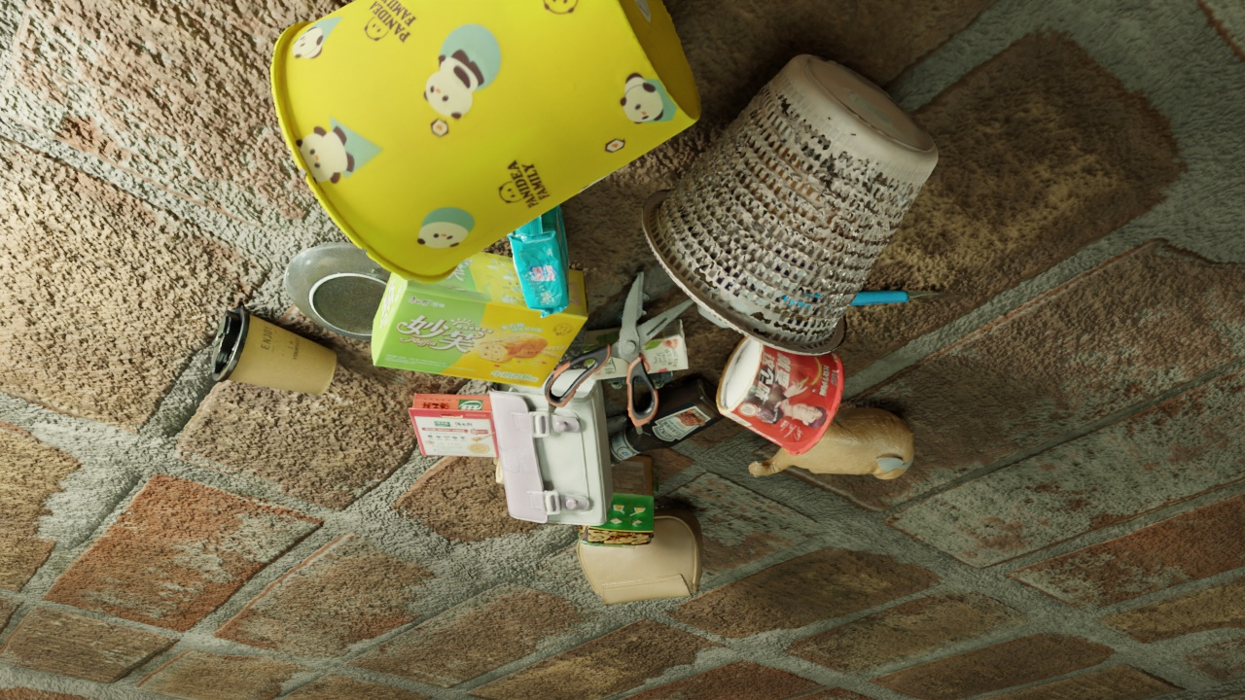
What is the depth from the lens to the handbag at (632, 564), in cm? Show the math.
Edge pixels: (577, 555), (702, 555)
Physical span across the view ≈ 20.5 cm
Span in the image = 702 - 577 = 125 px
Focal length ≈ 890 px
Depth = focal length × physical span / span in the image = 890 × 20.5 / 125 = 146.0 cm
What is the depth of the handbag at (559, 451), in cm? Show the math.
Edge pixels: (589, 378), (589, 525)
Physical span across the view ≈ 19.4 cm
Span in the image = 525 - 378 = 147 px
Depth = focal length × physical span / span in the image = 890 × 19.4 / 147 = 117.5 cm
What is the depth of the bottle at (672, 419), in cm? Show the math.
Edge pixels: (610, 448), (715, 390)
Physical span across the view ≈ 16.2 cm
Span in the image = √((715 - 610)² + (448 - 390)²) = 120 px
Depth = focal length × physical span / span in the image = 890 × 16.2 / 120 = 120.2 cm
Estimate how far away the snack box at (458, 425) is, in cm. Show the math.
Edge pixels: (412, 424), (493, 424)
Physical span across the view ≈ 11.1 cm
Span in the image = 493 - 412 = 81 px
Depth = focal length × physical span / span in the image = 890 × 11.1 / 81 = 122.0 cm
